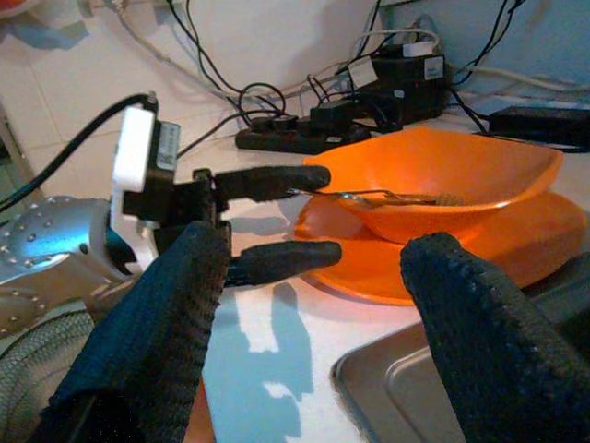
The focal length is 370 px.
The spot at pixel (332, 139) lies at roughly 56.6 cm from the camera.
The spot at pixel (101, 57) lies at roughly 65.3 cm from the camera.
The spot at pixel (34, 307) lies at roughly 22.4 cm from the camera.
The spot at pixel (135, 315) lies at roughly 6.4 cm from the camera.
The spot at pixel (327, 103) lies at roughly 57.2 cm from the camera.
